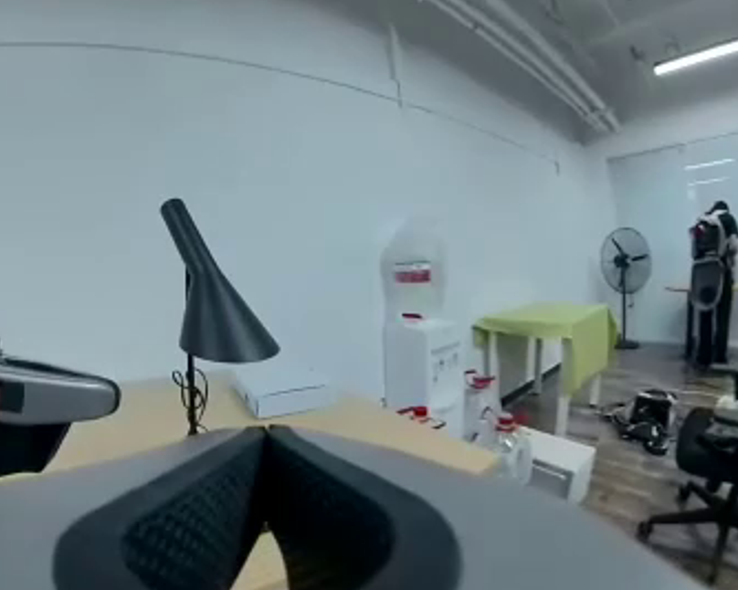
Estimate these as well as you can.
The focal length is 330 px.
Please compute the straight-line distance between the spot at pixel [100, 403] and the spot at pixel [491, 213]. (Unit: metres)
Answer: 2.7 m.
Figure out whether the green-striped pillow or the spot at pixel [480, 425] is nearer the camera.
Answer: No green-striped pillow in this image.
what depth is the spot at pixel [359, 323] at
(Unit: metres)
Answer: 1.7 m.
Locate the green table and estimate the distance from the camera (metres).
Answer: [553, 328], 2.0 m
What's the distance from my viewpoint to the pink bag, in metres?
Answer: Not in the image.
